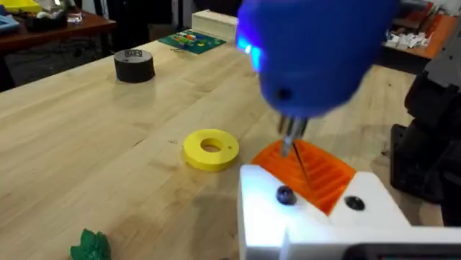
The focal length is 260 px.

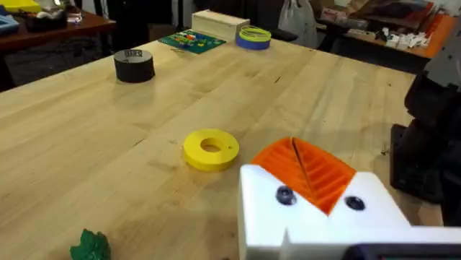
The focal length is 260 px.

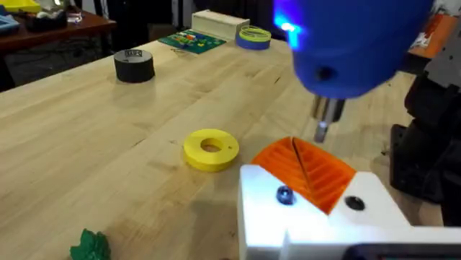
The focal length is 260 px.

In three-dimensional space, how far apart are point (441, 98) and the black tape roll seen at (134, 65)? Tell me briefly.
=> They're about 550 mm apart.
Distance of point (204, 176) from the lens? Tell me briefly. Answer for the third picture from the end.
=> About 388 mm from the camera.
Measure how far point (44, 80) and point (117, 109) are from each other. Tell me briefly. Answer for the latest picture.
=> I get 207 mm.
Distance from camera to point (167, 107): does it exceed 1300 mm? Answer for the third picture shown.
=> no
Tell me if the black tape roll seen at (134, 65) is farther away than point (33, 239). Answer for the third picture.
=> yes
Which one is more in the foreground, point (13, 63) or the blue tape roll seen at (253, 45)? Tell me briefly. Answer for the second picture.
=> That would be the blue tape roll seen at (253, 45).
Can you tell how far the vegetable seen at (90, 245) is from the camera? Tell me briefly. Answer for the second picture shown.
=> 262 mm, roughly.
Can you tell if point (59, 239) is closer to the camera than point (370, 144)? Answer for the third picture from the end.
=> yes
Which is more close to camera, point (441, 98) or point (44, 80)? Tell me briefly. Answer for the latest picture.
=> Point (441, 98), it seems.
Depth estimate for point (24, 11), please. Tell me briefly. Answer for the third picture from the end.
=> The camera is 1256 mm from point (24, 11).
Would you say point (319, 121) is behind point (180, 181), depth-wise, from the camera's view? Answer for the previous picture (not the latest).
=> yes
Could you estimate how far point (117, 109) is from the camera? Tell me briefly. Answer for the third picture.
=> It's roughly 505 mm from the lens.
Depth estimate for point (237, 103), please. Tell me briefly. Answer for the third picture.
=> 570 mm from the camera.
